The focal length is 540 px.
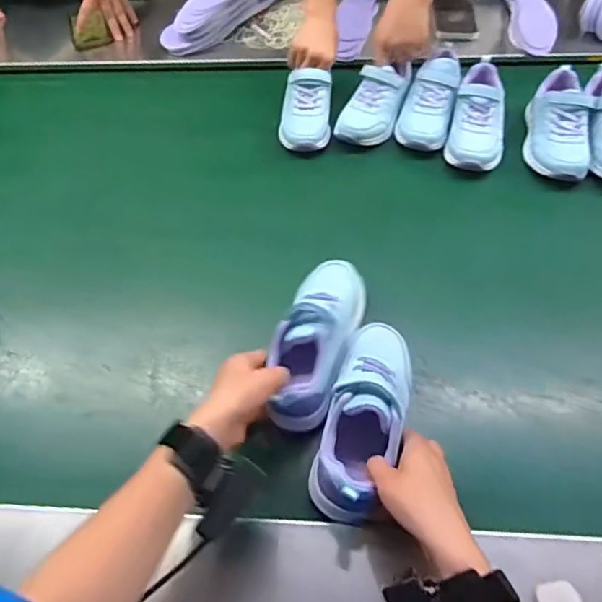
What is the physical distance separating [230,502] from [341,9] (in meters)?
0.89

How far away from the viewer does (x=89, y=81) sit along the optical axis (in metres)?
0.88

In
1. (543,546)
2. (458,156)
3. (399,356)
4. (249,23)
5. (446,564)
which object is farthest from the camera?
(249,23)

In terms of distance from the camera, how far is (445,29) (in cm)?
98.6

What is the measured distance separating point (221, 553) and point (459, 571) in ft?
0.81

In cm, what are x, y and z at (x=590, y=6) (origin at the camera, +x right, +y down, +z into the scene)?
(50.3, -51.5, 91.9)

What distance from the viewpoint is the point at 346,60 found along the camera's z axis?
2.994ft

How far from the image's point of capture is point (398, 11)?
0.77m

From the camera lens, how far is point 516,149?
0.84 meters

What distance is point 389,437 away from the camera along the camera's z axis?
0.52 m

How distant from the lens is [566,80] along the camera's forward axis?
82.3cm

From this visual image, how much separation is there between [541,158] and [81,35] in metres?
0.85

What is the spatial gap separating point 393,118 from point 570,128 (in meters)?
0.25

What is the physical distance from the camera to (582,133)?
77.7 centimetres

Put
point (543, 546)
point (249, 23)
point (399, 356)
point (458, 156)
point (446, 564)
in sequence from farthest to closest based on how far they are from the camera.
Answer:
point (249, 23) > point (458, 156) > point (399, 356) > point (543, 546) > point (446, 564)

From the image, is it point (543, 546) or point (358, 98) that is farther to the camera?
point (358, 98)

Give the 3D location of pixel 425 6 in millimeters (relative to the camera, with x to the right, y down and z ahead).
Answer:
(182, -432, 761)

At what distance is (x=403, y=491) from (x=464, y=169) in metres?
0.50

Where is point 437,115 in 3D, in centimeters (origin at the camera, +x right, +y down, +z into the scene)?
(20.6, -28.1, 80.2)

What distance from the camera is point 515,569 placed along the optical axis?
50.0 centimetres

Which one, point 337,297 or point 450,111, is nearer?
point 337,297

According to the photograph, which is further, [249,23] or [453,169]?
[249,23]

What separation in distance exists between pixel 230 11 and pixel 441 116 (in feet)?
1.50
